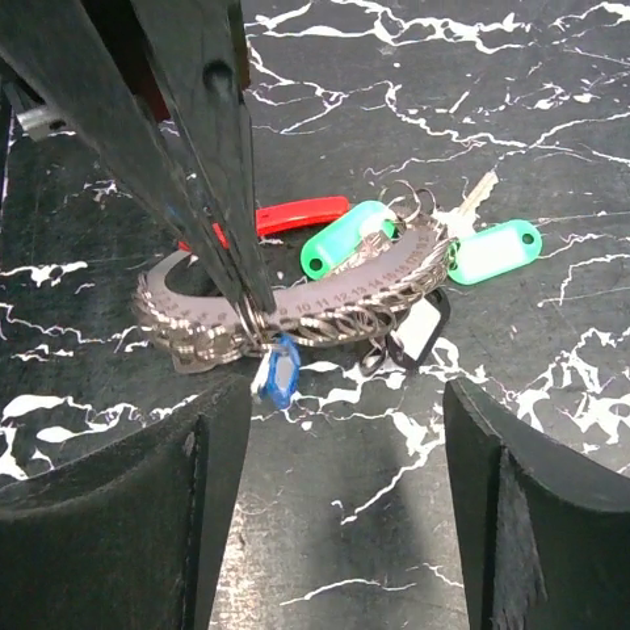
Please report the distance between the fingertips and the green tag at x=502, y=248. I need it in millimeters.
147 millimetres

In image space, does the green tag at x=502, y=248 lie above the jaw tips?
yes

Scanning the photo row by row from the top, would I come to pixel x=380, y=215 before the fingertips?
yes

